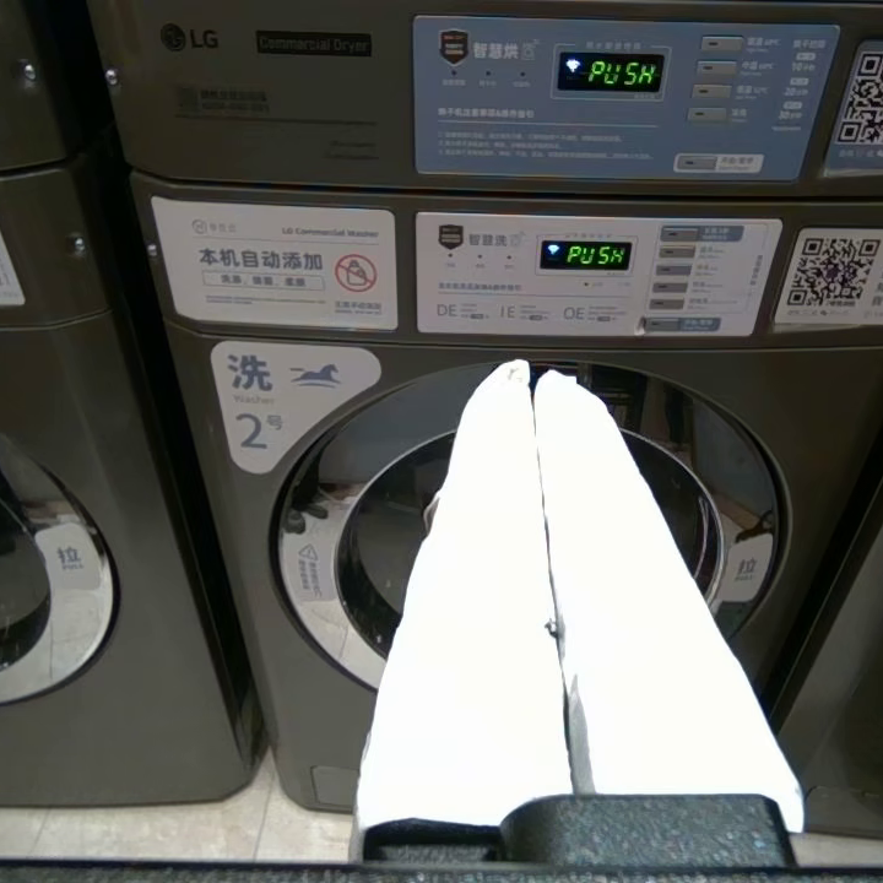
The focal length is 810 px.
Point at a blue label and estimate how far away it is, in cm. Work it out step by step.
Position in the image: (552, 96)
Edges: (414, 95), (818, 103)
Apparent size = √((818 − 414)² + (103 − 95)²) = 404 px
Physical size ≈ 27.7 cm
Distance from the camera = focal length × physical size ÷ apparent size = 810 × 27.7 ÷ 404 = 55.5 cm
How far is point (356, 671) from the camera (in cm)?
97.2
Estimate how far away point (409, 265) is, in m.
0.64
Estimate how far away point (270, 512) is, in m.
0.82
